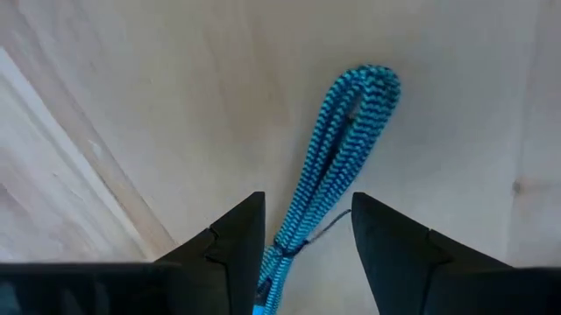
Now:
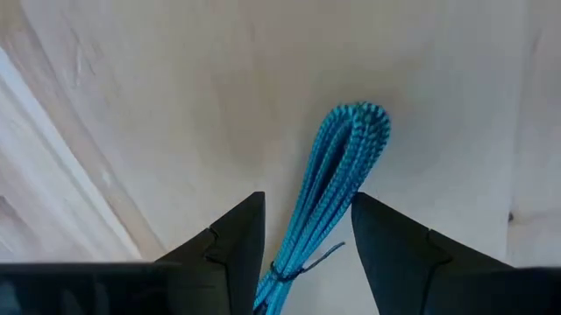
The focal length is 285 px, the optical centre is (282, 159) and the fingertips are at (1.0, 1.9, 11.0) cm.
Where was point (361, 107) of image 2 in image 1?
[369, 70]
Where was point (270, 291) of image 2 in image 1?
[274, 267]
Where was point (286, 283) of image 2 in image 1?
[290, 259]
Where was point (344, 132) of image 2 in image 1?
[350, 100]
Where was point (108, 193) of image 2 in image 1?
[98, 165]
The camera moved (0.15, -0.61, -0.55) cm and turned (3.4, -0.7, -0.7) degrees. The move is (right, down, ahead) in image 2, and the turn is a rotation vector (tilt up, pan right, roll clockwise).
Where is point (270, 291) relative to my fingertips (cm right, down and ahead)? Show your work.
Same point in image 1: (274, 267)
Lens distortion: small
With the camera's turn undone = (274, 267) rotated by (-3.4, 0.7, 0.7) degrees = (276, 287)
Disparity in x = 276 − 270 = 6 px, too small to triangulate
Estimated depth ≈ 14.3 cm
Right of the camera = (x − centre x) × depth / focal length = (270 − 282) × 14.3 / 285 = -0.6 cm
Down from the camera = (y − centre y) × depth / focal length = (291 − 159) × 14.3 / 285 = 6.6 cm
From the fingertips = (right, down, depth) − fingertips = (-0.6, 6.6, 14.3) − (1.0, 1.9, 11.0) = (-1.6, 4.7, 3.3) cm
Would closing now pinch that exact spot? no
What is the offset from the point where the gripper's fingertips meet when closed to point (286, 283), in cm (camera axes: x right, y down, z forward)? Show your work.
Same point in image 1: (290, 259)
Lens distortion: small
With the camera's turn undone = (290, 259) rotated by (-3.4, 0.7, 0.7) degrees = (292, 279)
Disparity in x = 292 − 286 = 6 px, too small to triangulate
Estimated depth ≈ 14.0 cm
Right of the camera = (x − centre x) × depth / focal length = (286 − 282) × 14.0 / 285 = 0.2 cm
Down from the camera = (y − centre y) × depth / focal length = (283 − 159) × 14.0 / 285 = 6.1 cm
From the fingertips = (right, down, depth) − fingertips = (0.2, 6.1, 14.0) − (1.0, 1.9, 11.0) = (-0.8, 4.2, 3.0) cm
Would closing now pinch that exact spot? no
